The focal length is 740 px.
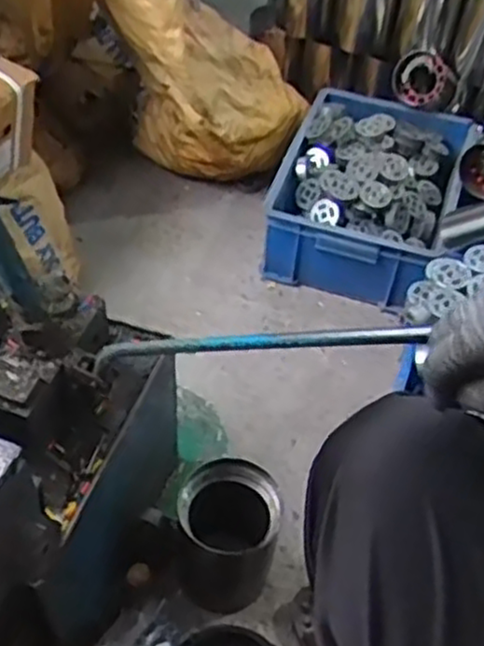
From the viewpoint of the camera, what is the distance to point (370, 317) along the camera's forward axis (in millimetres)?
1284

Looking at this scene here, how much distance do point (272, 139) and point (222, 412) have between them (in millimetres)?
533

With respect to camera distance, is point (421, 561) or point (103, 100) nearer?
point (421, 561)

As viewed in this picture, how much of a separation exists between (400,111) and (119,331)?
2.775ft

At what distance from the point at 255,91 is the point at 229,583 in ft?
3.05

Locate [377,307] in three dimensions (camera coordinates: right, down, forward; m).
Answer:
(0.233, -0.026, 1.285)

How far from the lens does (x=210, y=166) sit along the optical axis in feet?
4.64

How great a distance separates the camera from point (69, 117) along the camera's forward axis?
57.03 inches

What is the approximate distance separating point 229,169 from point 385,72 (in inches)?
17.33

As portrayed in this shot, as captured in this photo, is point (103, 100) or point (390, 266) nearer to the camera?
point (390, 266)

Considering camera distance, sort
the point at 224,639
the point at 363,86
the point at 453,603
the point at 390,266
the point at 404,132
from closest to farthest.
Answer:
the point at 453,603 < the point at 224,639 < the point at 390,266 < the point at 404,132 < the point at 363,86

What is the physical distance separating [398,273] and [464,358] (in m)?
0.85

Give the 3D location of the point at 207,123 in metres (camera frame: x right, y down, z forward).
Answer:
(-0.060, -0.342, 1.310)

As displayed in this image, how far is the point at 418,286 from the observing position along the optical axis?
1055 mm

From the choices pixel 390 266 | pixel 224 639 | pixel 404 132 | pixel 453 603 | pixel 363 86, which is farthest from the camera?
pixel 363 86

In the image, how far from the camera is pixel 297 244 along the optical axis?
1.25 meters

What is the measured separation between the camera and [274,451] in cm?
108.2

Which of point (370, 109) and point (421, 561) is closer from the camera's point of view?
point (421, 561)

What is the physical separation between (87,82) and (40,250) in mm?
450

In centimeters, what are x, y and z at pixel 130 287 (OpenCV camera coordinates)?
(-18.6, -5.9, 124.1)

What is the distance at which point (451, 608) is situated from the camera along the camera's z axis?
17.36 inches

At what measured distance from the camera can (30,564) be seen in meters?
0.58

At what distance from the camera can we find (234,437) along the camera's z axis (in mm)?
1098
